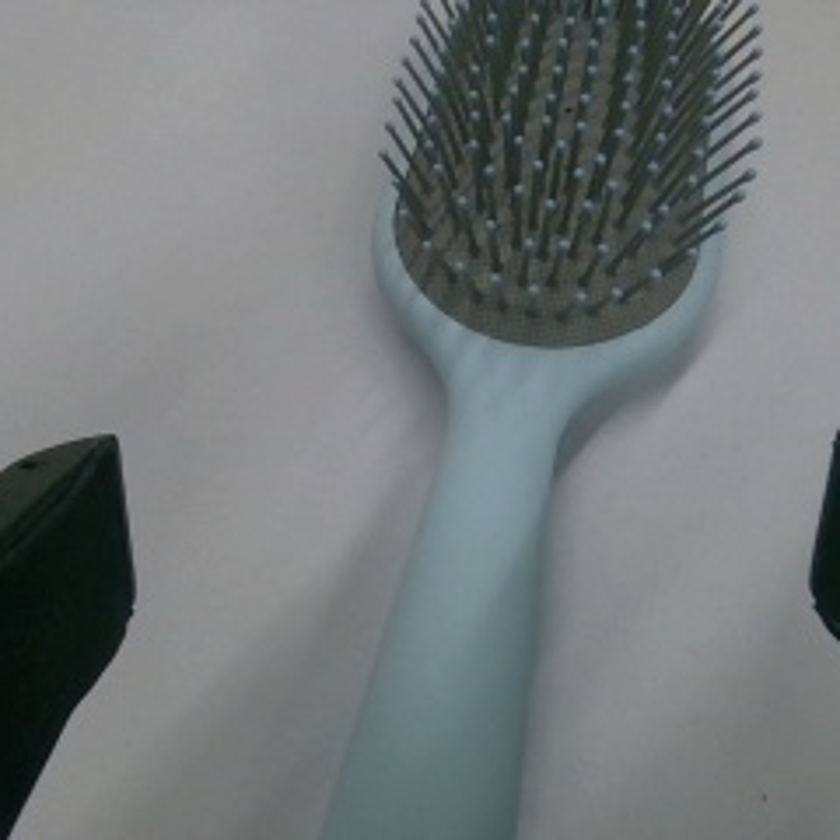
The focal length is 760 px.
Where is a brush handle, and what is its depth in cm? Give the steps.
Location: (432, 771)
Edge pixels: (396, 604), (534, 643)
Apparent size = √((534 - 396)² + (643 - 604)²) = 143 px
Actual size ≈ 2.4 cm
Depth = focal length · actual size / apparent size = 760 · 2.4 / 143 = 12.8 cm
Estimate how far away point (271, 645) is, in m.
0.141
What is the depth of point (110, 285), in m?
0.178
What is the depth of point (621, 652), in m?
0.137
